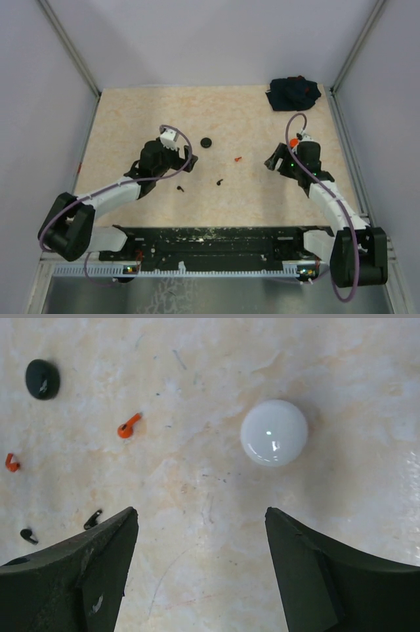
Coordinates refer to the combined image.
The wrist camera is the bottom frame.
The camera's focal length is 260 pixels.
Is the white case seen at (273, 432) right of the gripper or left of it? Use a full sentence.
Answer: In the photo, the white case seen at (273, 432) is found to the right of the gripper.
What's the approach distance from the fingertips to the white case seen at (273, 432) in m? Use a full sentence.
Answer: Measured along the approach axis, the fingertips are short of the white case seen at (273, 432) by 0.062 m.
